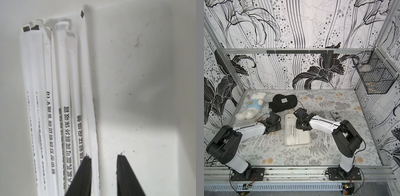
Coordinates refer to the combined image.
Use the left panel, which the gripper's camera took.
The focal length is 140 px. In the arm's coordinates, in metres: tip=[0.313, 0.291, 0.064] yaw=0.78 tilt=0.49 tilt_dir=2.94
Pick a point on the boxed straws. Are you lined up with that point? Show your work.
Boxed straws: pixel (59, 90)
Where the gripper would land: (117, 137)
Offset right in the picture ≈ -0.064 m
Offset up in the picture ≈ 0.042 m
Picture right, in the arm's axes = (cos(yaw), sin(yaw)) = (cos(0.78), sin(0.78)) = (0.711, 0.703)
Picture up, in the arm's axes = (-sin(yaw), cos(yaw)) = (-0.703, 0.711)
Move = offset right × picture right + offset up × picture up = -0.064 × (0.711, 0.703) + 0.042 × (-0.703, 0.711) = (-0.075, -0.015) m
Target = tip + move = (0.313, 0.291) + (-0.075, -0.015) = (0.238, 0.276) m
Distance to move = √((-0.075)² + (-0.015)²) = 0.076 m
Lined up (within 0.02 m)? 0.076 ≥ 0.02, so no
